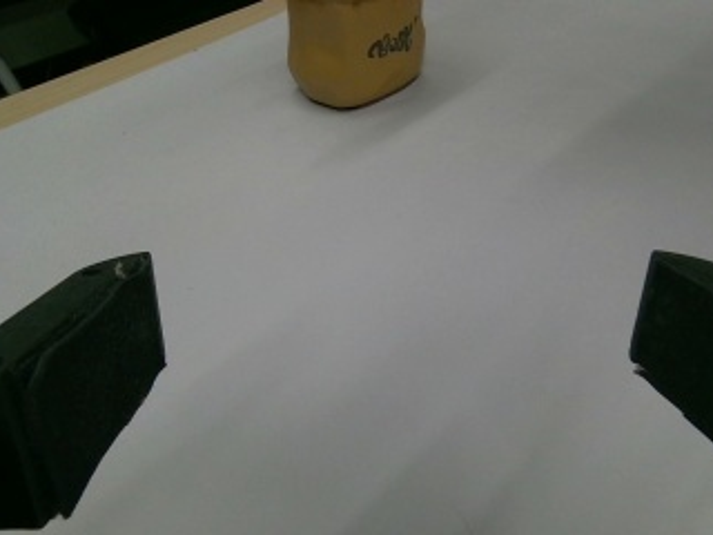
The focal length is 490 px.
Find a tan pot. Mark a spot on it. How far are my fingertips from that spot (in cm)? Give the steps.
Where the fingertips would meet: at (406, 276), depth ≈ 11.2 cm
Tan pot: at (357, 39), depth ≈ 25.8 cm
Forward = object depth - fingertip depth = 25.8 - 11.2 = 14.6 cm
Right of the fingertips ≈ -1.3 cm
Down from the fingertips ≈ -12.4 cm
Distance = √(forward² + right² + down²) = √(14.6² + (-1.3)² + (-12.4)²) = 19.2 cm
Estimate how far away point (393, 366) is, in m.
0.168
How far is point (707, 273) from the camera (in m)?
0.081
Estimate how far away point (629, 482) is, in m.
0.137
